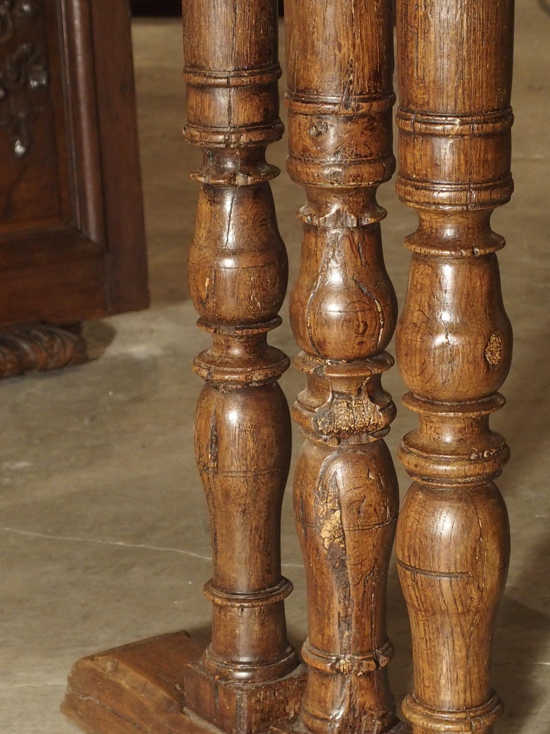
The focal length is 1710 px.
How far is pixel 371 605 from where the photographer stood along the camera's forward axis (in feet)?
5.85

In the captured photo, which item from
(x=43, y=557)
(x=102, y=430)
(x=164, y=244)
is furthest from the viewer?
(x=164, y=244)

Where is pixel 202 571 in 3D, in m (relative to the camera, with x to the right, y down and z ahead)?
(-0.11, 0.32, 2.67)

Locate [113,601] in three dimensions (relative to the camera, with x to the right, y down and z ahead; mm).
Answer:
(-243, 351, 2574)

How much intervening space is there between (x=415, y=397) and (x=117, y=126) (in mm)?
2195

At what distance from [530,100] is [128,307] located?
9.35ft

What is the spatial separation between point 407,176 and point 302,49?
0.63 feet

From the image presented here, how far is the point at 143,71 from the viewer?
22.3 feet

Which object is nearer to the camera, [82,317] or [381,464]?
[381,464]

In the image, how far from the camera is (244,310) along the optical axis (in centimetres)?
186

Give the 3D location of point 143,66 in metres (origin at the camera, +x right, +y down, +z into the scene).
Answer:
(-0.53, -1.22, 6.92)

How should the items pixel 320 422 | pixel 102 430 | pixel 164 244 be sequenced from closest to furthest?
pixel 320 422 < pixel 102 430 < pixel 164 244

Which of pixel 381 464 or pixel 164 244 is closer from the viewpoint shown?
pixel 381 464

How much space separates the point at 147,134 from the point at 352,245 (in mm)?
4160

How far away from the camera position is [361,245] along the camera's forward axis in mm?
1686

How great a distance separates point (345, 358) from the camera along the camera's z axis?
1699 millimetres

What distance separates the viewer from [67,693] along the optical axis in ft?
7.40

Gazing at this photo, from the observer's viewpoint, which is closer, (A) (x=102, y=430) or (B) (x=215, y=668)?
(B) (x=215, y=668)

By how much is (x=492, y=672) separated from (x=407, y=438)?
2.79 feet

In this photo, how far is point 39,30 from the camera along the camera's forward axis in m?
3.56

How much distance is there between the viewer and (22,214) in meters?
3.61

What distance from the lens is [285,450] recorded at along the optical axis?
76.0 inches

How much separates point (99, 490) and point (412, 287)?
1.54m
